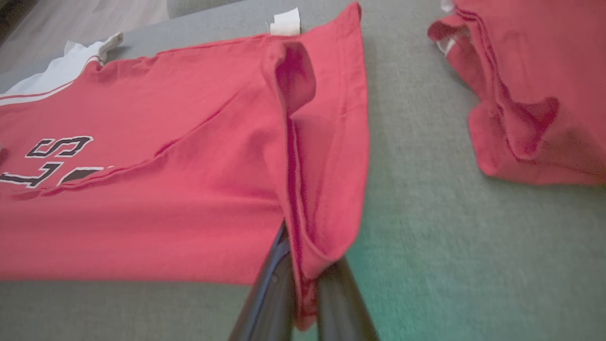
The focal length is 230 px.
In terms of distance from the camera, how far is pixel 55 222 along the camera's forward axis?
0.148m

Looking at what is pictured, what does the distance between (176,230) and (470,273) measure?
0.537 ft

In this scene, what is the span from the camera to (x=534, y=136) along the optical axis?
0.370ft

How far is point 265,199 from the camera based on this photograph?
0.130 metres

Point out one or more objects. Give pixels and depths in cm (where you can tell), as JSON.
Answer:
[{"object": "doubled hem", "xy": [303, 222]}, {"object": "garment", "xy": [165, 190], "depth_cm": 14.7}]

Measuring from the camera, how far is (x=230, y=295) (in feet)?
0.436

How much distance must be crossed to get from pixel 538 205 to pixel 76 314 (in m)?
0.290

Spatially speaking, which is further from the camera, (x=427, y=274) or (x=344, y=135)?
(x=344, y=135)

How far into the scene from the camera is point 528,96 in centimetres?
11.1

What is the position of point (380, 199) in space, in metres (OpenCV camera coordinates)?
(0.045, 0.006, 0.138)

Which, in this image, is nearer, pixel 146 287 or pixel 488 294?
pixel 488 294

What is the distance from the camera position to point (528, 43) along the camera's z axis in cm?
12.2

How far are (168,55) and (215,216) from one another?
0.181m

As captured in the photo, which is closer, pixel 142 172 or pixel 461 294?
pixel 461 294

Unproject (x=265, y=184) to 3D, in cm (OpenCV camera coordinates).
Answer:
(-2.2, -0.2, 13.1)

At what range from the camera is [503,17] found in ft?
0.423

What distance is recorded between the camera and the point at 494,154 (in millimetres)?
129

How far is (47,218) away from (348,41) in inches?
9.76
